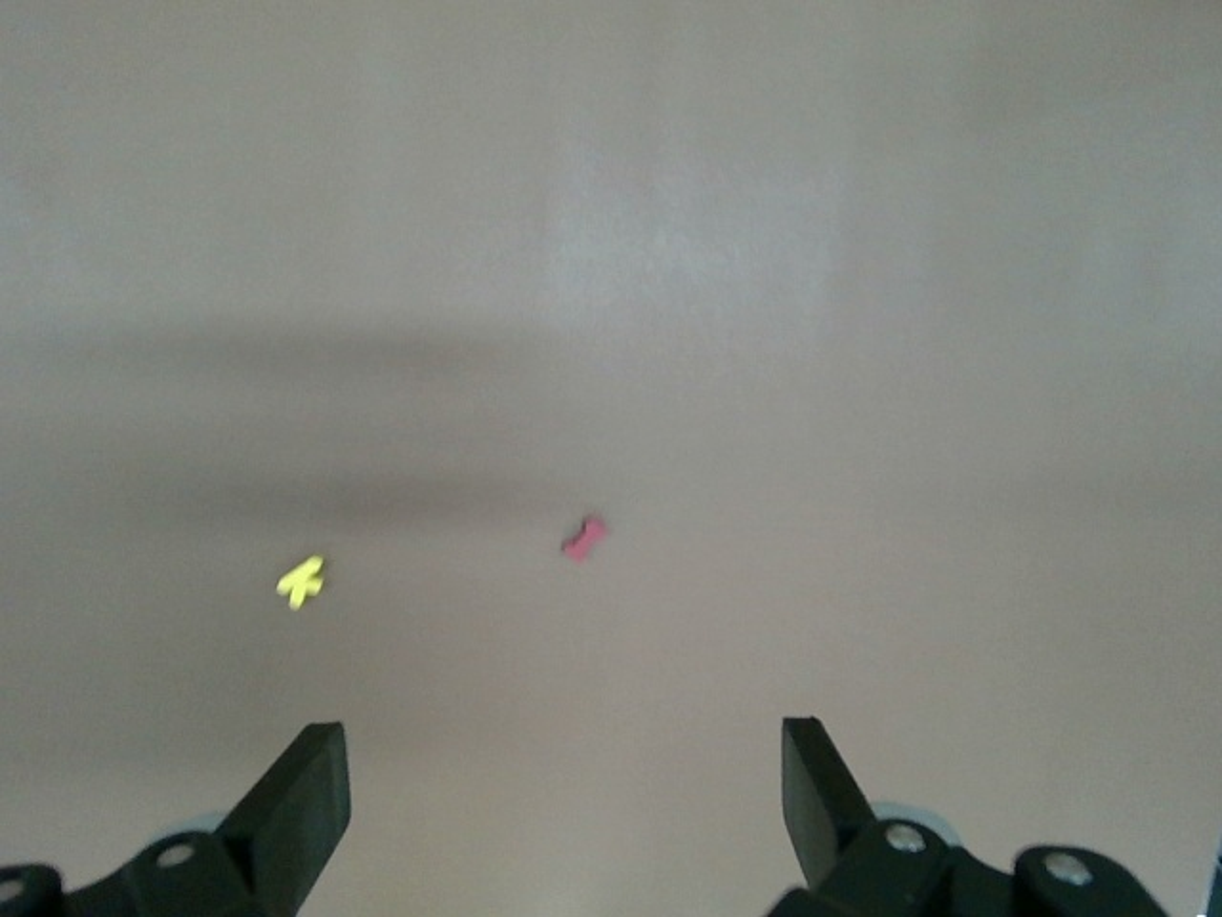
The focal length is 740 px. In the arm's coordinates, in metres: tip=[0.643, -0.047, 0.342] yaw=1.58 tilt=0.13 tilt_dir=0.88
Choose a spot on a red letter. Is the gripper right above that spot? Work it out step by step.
Red letter: at (583, 539)
Going straight down, the gripper lands at: (544, 446)
Offset right in the picture ≈ 0.025 m
Offset up in the picture ≈ -0.069 m
Picture right, in the arm's axes = (cos(yaw), sin(yaw)) = (cos(1.58), sin(1.58)) = (-0.009, 1.000)
Picture up, in the arm's axes = (-sin(yaw), cos(yaw)) = (-1.000, -0.009)
Move = offset right × picture right + offset up × picture up = 0.025 × (-0.009, 1.000) + (-0.069) × (-1.000, -0.009) = (0.069, 0.026) m
Goal = tip + move = (0.643, -0.047) + (0.069, 0.026) = (0.712, -0.021) m
Distance to move = √(0.069² + 0.026²) = 0.074 m
Lined up (within 0.02 m)? 0.074 ≥ 0.02, so no
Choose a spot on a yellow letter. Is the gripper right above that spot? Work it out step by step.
Yellow letter: at (302, 583)
Going straight down, the gripper lands at: (544, 446)
Offset right in the picture ≈ -0.176 m
Offset up in the picture ≈ -0.096 m
Picture right, in the arm's axes = (cos(yaw), sin(yaw)) = (cos(1.58), sin(1.58)) = (-0.009, 1.000)
Picture up, in the arm's axes = (-sin(yaw), cos(yaw)) = (-1.000, -0.009)
Move = offset right × picture right + offset up × picture up = -0.176 × (-0.009, 1.000) + (-0.096) × (-1.000, -0.009) = (0.098, -0.175) m
Goal = tip + move = (0.643, -0.047) + (0.098, -0.175) = (0.741, -0.222) m
Distance to move = √(0.098² + (-0.175)²) = 0.201 m
Lined up (within 0.02 m)? 0.201 ≥ 0.02, so no
